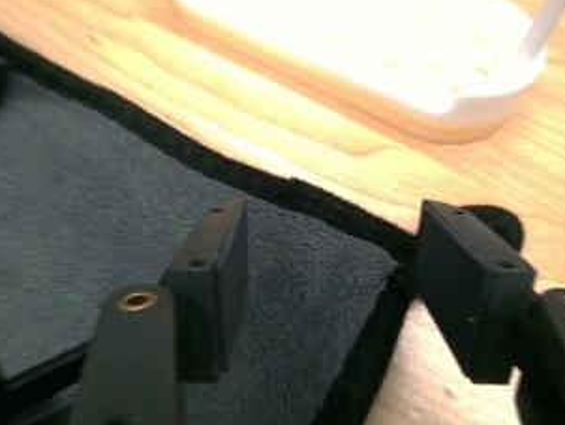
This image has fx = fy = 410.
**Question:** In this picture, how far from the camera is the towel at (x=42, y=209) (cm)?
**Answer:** 13.9

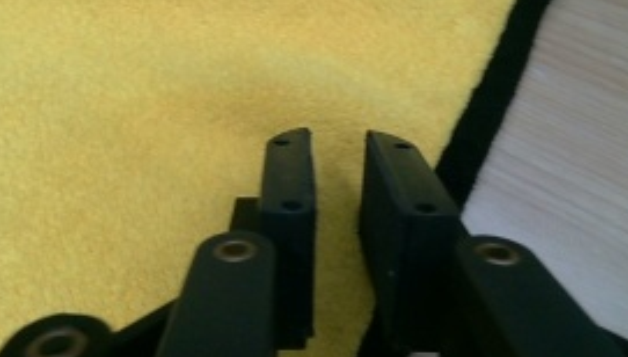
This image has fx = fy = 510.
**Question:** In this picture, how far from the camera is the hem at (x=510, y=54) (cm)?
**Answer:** 13.5

